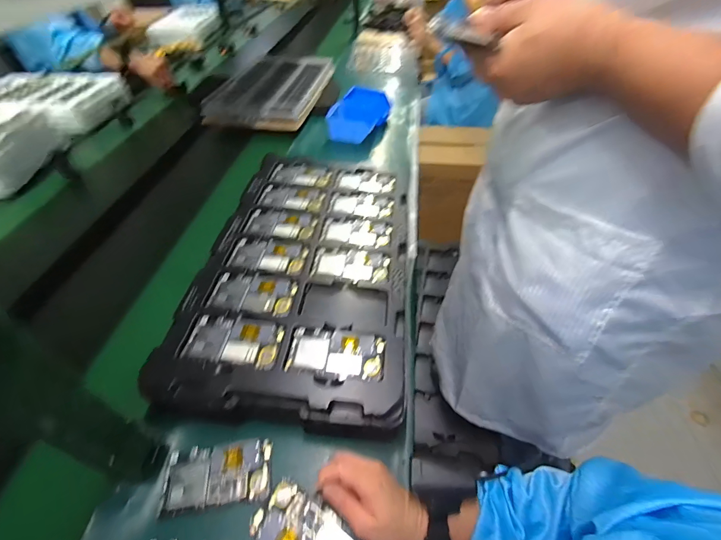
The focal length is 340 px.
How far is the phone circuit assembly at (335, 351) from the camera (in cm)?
46.8
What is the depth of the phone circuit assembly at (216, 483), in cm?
42.2
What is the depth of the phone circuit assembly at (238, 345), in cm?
47.0
